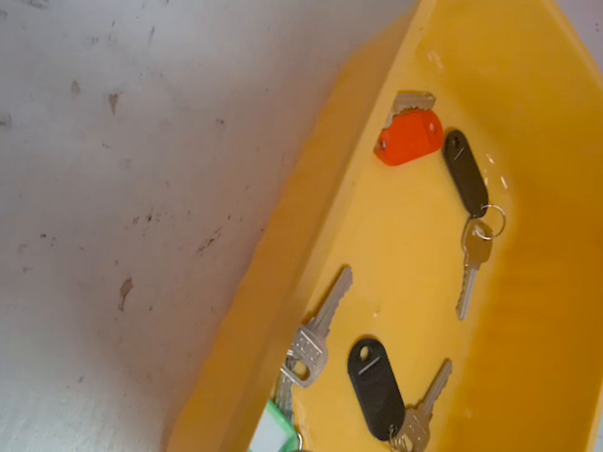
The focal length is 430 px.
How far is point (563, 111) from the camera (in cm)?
20.4
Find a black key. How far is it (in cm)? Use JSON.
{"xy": [459, 158], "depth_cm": 23.0}
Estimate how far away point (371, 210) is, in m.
0.203
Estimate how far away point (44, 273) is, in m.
0.138
